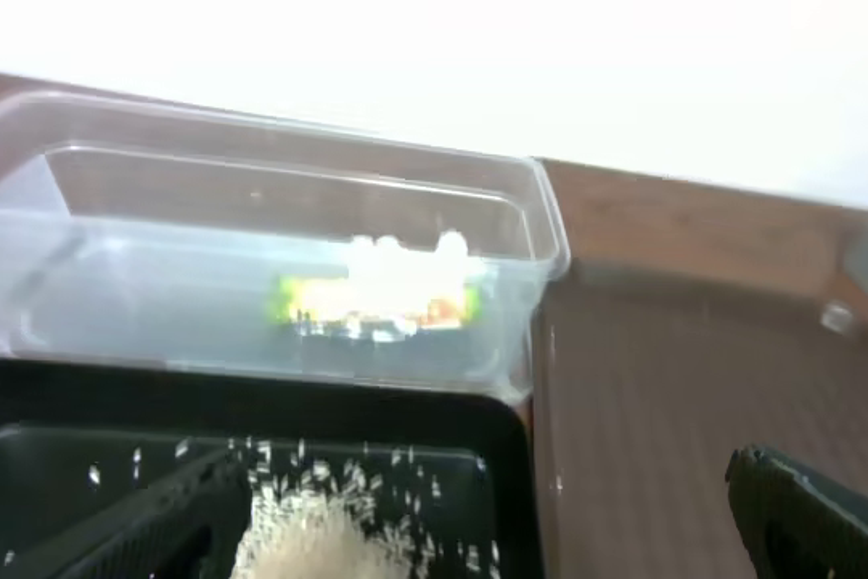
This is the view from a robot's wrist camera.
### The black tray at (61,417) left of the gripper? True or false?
true

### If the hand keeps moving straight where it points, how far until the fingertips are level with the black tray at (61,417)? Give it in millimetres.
roughly 130 mm

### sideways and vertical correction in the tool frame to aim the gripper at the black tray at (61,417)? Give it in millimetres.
left 209 mm, down 96 mm

